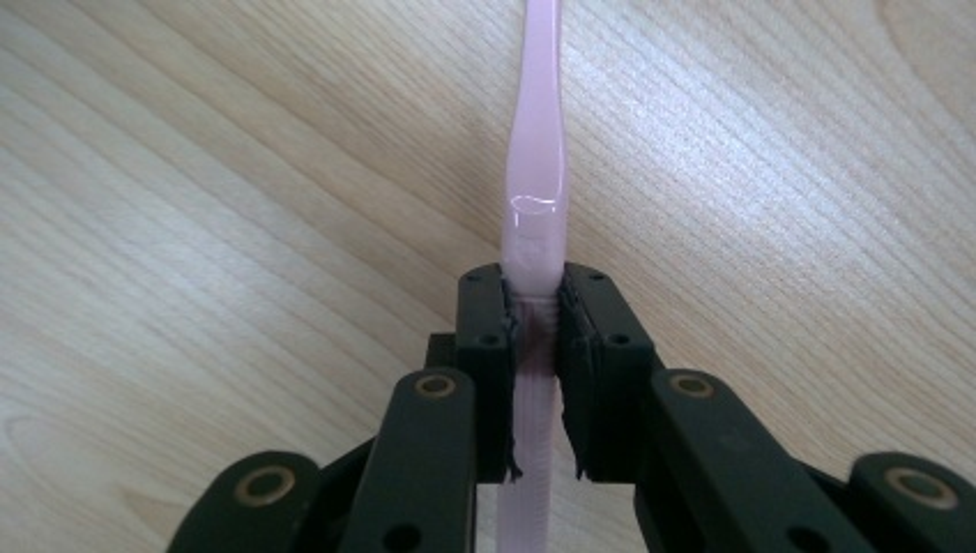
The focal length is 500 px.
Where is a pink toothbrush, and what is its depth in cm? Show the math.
Position in the image: (535, 173)
Edges: (505, 275), (560, 277)
Size in the image = √((560 - 505)² + (277 - 275)²) = 55 px
Real size ≈ 1.1 cm
Depth = focal length · real size / size in the image = 500 · 1.1 / 55 = 10.0 cm
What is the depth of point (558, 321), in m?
0.097
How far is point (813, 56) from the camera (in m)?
0.116
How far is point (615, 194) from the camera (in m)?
0.127
